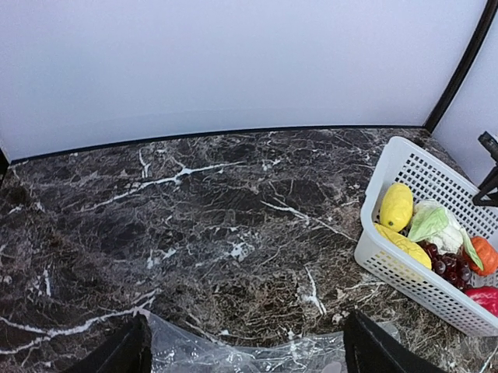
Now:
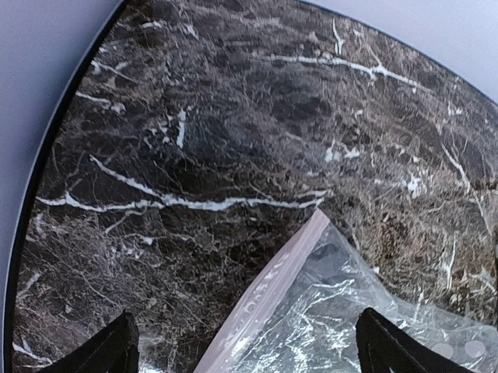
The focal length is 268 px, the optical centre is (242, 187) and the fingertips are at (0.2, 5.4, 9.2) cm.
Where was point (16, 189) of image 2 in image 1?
out of view
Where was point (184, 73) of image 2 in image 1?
[41, 242]
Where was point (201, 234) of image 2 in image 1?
[78, 350]
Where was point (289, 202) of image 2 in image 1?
[129, 309]
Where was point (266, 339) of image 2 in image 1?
out of view
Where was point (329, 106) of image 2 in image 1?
[142, 225]
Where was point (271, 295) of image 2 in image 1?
out of view
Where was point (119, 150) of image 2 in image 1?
[15, 308]
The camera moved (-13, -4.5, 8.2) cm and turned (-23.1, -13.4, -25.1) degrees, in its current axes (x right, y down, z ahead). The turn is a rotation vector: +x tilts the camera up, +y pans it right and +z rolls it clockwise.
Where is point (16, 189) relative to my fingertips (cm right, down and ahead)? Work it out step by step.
Match in image 1: out of view, so can't triangulate
Estimated depth ≈ 19.9 cm
Right of the camera ≈ -22.4 cm
Down from the camera ≈ 0.2 cm
Offset = (right, down, depth) - fingertips = (-22.4, 0.2, 19.9) - (0.2, 5.4, 9.2) = (-22.6, -5.2, 10.7) cm
Between the fingers? no
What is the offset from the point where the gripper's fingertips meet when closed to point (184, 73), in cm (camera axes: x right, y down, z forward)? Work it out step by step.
Match in image 1: (41, 242)
Lens distortion: too large to triangulate
Estimated depth ≈ 26.1 cm
Right of the camera ≈ -6.1 cm
Down from the camera ≈ -12.1 cm
Offset = (right, down, depth) - fingertips = (-6.1, -12.1, 26.1) - (0.2, 5.4, 9.2) = (-6.3, -17.5, 16.9) cm
Between the fingers? no
